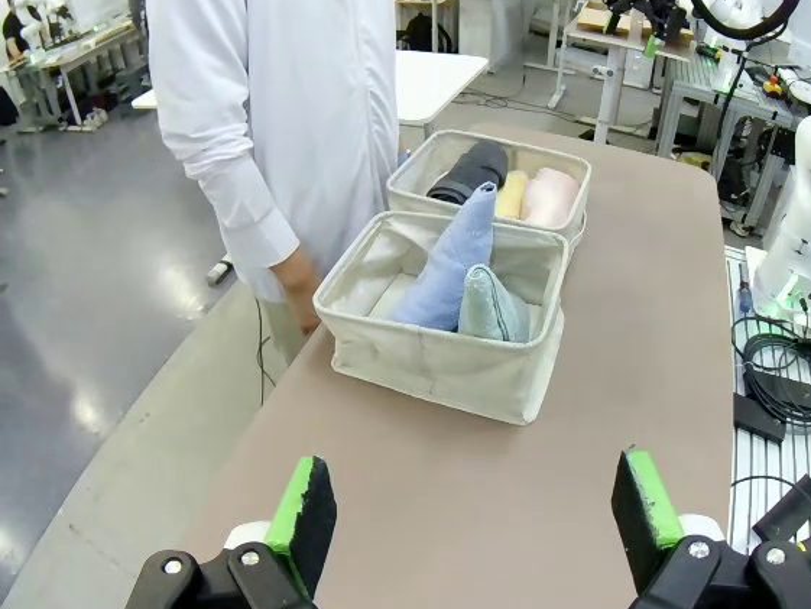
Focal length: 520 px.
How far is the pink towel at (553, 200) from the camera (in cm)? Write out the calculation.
Physical size ≈ 8.3 cm
Edge pixels: (525, 191), (573, 207)
Size in the image = √((573 - 525)² + (207 - 191)²) = 51 px
Distance from the camera = focal length × physical size / size in the image = 520 × 8.3 / 51 = 84.6 cm
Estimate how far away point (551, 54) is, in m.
4.04
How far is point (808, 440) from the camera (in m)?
0.77
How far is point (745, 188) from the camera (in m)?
2.36
